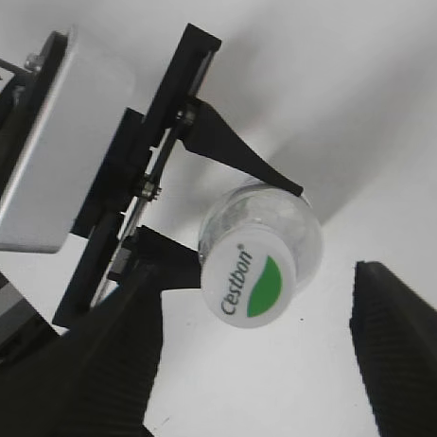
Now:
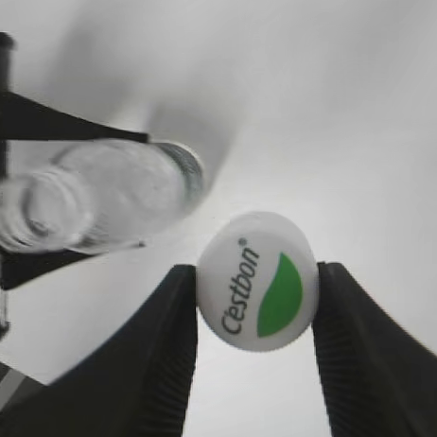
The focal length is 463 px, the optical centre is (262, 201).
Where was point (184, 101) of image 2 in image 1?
[319, 149]
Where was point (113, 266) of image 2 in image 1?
hidden
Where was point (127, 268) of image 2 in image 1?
hidden
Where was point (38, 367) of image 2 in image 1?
hidden
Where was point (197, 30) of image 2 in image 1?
[358, 90]
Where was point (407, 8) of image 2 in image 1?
out of view
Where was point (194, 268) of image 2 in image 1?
on the gripper
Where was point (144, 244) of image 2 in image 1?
hidden
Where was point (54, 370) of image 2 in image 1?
hidden
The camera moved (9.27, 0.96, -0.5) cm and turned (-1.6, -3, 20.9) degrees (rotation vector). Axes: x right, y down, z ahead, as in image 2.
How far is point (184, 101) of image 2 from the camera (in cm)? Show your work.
In image 1: (319, 149)
Lens distortion: small
With the camera's turn undone = (319, 149) rotated by (1.6, 3, -20.9) degrees = (319, 114)
Parallax in x = 319 − 184 = 135 px
Pixels from centre = 319 − 262 = 57 px
Depth = (focal length × move right − pixels from centre × move ahead) / parallax = (463 × 9.27 − 57 × (-0.5)) / 135 = (4292.01 − (-28.5)) / 135 = 4320.51 / 135 = 32.0 cm
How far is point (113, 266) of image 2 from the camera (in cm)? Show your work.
In image 1: hidden, so can't triangulate
Estimated depth ≈ 34.4 cm
